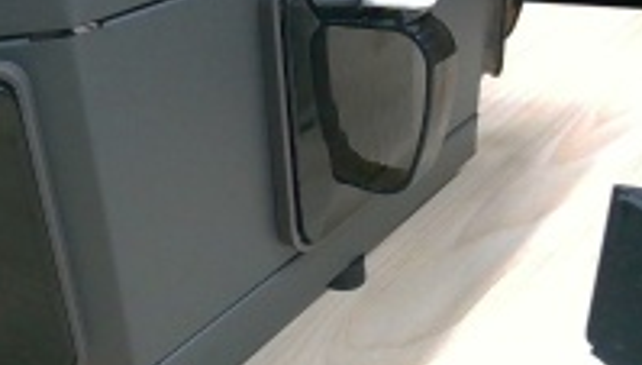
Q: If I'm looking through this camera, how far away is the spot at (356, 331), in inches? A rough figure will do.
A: 9 in, roughly.
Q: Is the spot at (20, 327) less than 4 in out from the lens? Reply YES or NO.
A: NO
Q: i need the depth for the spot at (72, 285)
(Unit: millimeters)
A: Approximately 146 mm.
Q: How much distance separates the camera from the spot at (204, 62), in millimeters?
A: Its depth is about 156 mm.
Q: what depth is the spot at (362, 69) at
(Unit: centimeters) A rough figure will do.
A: Somewhere near 20 cm.
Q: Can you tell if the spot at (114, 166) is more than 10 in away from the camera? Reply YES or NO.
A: NO
